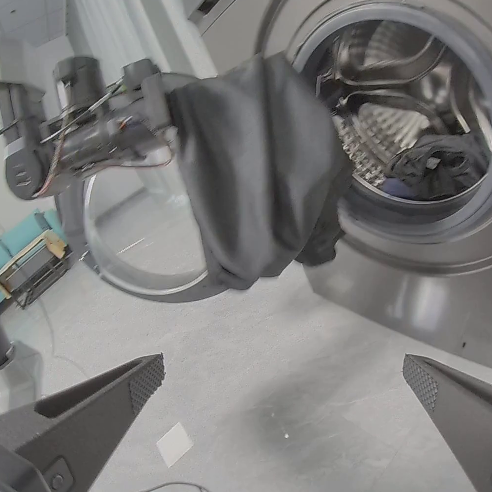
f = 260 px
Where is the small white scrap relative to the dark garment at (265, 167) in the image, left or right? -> left
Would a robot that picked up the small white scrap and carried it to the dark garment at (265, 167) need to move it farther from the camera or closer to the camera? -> closer
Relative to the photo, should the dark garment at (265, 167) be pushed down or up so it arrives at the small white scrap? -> down
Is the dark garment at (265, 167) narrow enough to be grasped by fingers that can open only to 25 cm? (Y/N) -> Y
